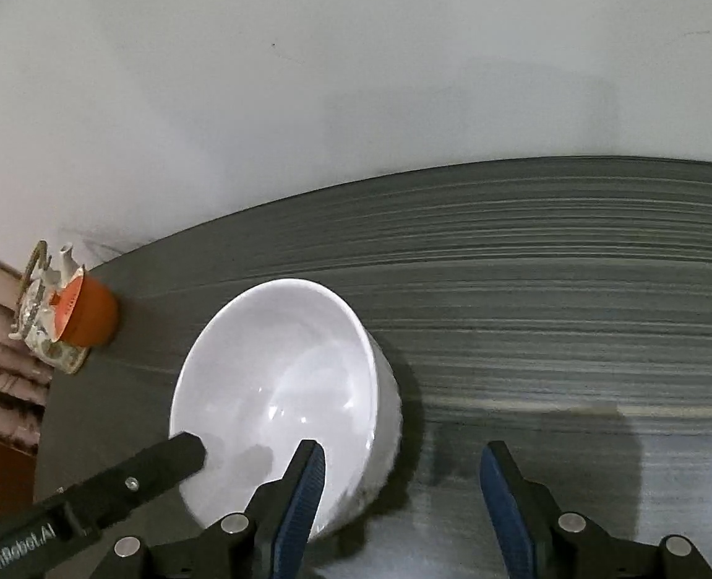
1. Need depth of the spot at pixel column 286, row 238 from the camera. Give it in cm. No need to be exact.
28 centimetres
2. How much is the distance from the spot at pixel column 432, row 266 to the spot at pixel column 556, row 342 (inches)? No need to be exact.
3 inches
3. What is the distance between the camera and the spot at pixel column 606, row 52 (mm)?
134 millimetres
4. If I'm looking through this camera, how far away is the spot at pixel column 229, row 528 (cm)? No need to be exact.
7 centimetres
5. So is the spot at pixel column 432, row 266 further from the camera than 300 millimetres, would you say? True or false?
false
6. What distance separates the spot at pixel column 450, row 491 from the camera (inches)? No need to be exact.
6 inches
